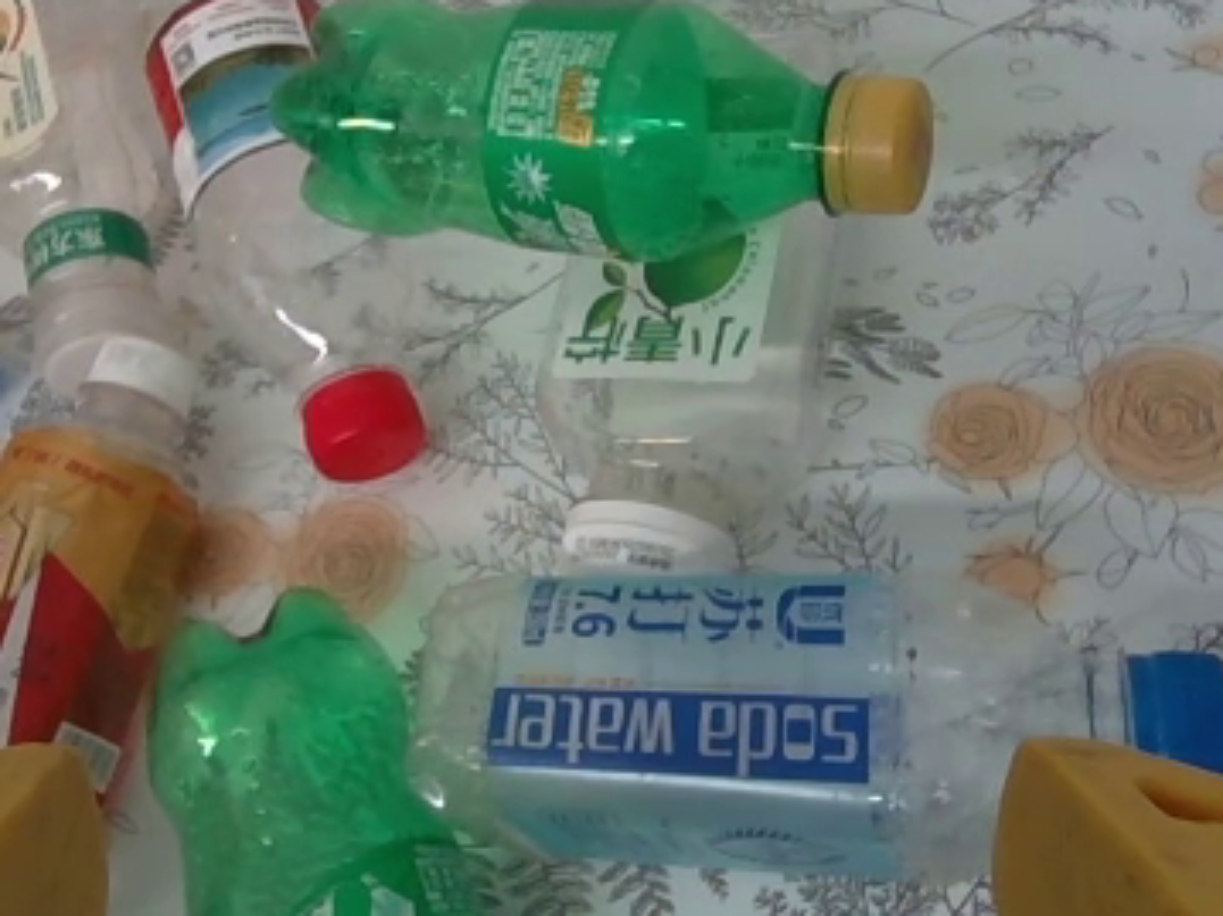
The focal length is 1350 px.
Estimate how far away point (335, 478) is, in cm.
36.5
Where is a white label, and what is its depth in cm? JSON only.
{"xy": [5, 49], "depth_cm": 44.7}
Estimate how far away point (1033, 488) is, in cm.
31.9
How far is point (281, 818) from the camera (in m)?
0.280
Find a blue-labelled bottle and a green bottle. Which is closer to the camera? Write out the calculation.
Blue-labelled bottle: pixel (815, 723), depth ~ 25.2 cm
Green bottle: pixel (594, 127), depth ~ 29.4 cm
Depths: 25.2 < 29.4
Closer to the camera: blue-labelled bottle
